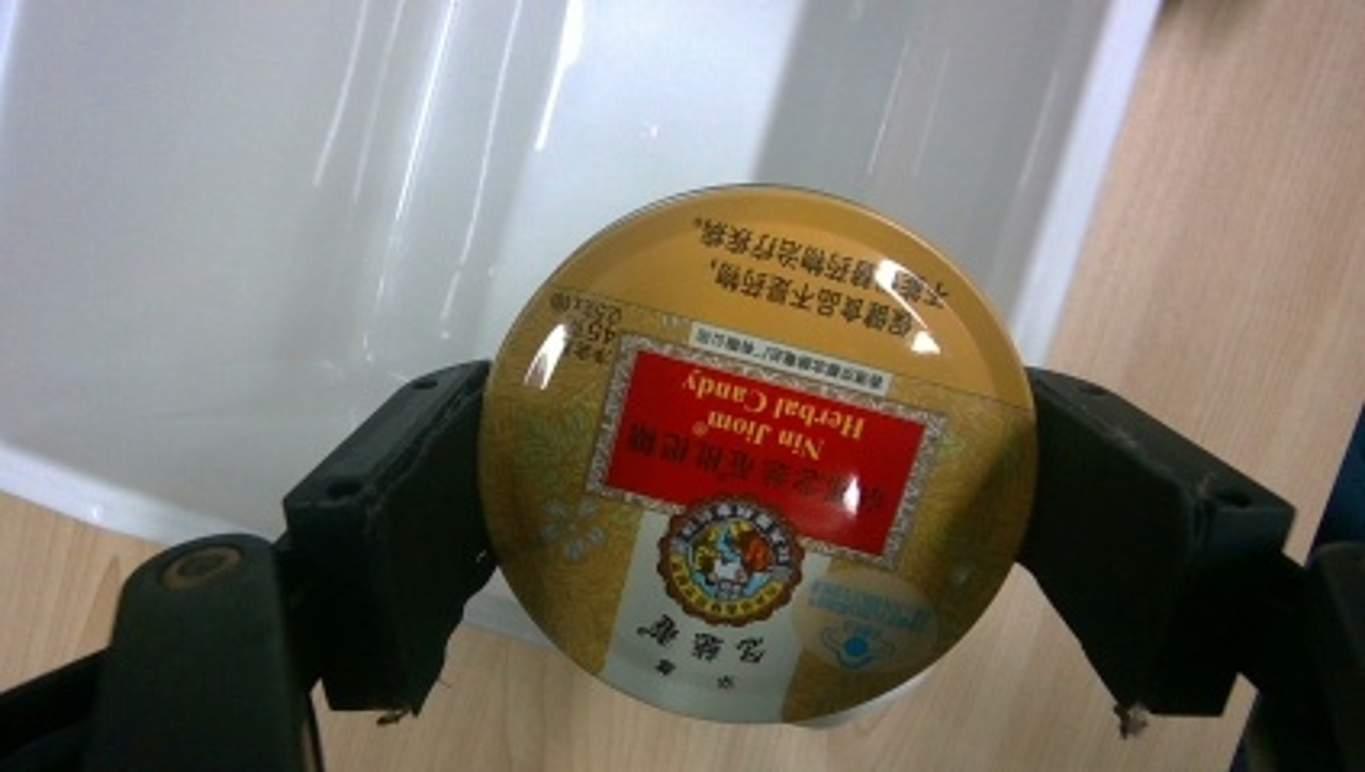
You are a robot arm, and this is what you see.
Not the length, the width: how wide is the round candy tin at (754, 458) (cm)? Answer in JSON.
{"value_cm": 6.6}
